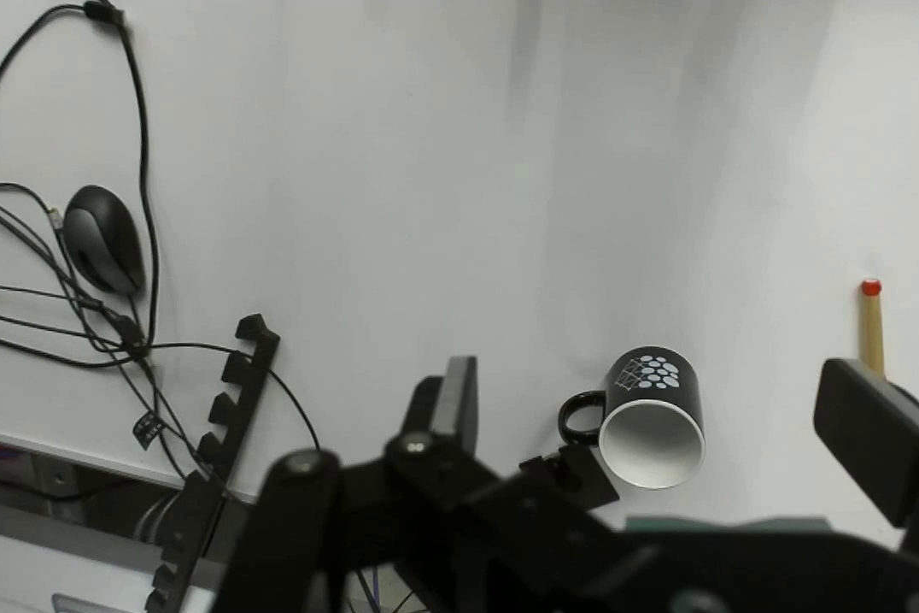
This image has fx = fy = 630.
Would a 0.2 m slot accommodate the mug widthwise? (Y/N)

Y

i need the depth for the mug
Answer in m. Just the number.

0.520

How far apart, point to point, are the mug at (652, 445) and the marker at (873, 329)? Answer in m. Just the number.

0.209

